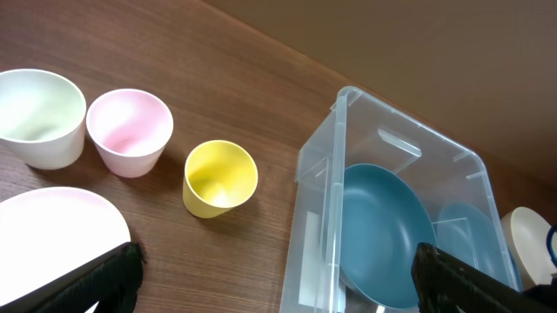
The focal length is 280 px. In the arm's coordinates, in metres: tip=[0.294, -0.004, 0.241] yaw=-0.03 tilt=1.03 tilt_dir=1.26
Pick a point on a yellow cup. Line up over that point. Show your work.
Yellow cup: at (221, 169)
Going straight down, the gripper lands at: (174, 295)
Offset right in the picture ≈ 0.026 m
Offset up in the picture ≈ 0.140 m
Picture right, in the arm's axes = (cos(yaw), sin(yaw)) = (cos(-0.03), sin(-0.03)) = (1.000, -0.030)
Picture up, in the arm's axes = (-sin(yaw), cos(yaw)) = (0.030, 1.000)
Move = offset right · picture right + offset up · picture up = 0.026 · (1.000, -0.030) + 0.140 · (0.030, 1.000) = (0.030, 0.139) m
Target = tip + move = (0.294, -0.004) + (0.030, 0.139) = (0.324, 0.135) m
Distance to move = √(0.030² + 0.139²) = 0.142 m
Already lined up (within 0.02 m)? 0.142 ≥ 0.02, so no
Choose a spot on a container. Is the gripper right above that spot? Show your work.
Container: at (366, 134)
Going straight down, the gripper lands at: (174, 295)
Offset right in the picture ≈ 0.221 m
Offset up in the picture ≈ 0.217 m
Picture right, in the arm's axes = (cos(yaw), sin(yaw)) = (cos(-0.03), sin(-0.03)) = (1.000, -0.030)
Picture up, in the arm's axes = (-sin(yaw), cos(yaw)) = (0.030, 1.000)
Move = offset right · picture right + offset up · picture up = 0.221 · (1.000, -0.030) + 0.217 · (0.030, 1.000) = (0.228, 0.210) m
Target = tip + move = (0.294, -0.004) + (0.228, 0.210) = (0.522, 0.206) m
Distance to move = √(0.228² + 0.210²) = 0.310 m
Lined up (within 0.02 m)? 0.310 ≥ 0.02, so no
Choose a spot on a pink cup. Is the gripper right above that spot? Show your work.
Pink cup: at (130, 124)
Going straight down, the gripper lands at: (174, 295)
Offset right in the picture ≈ -0.084 m
Offset up in the picture ≈ 0.175 m
Picture right, in the arm's axes = (cos(yaw), sin(yaw)) = (cos(-0.03), sin(-0.03)) = (1.000, -0.030)
Picture up, in the arm's axes = (-sin(yaw), cos(yaw)) = (0.030, 1.000)
Move = offset right · picture right + offset up · picture up = -0.084 · (1.000, -0.030) + 0.175 · (0.030, 1.000) = (-0.079, 0.178) m
Target = tip + move = (0.294, -0.004) + (-0.079, 0.178) = (0.215, 0.174) m
Distance to move = √((-0.079)² + 0.178²) = 0.195 m
Lined up (within 0.02 m)? 0.195 ≥ 0.02, so no
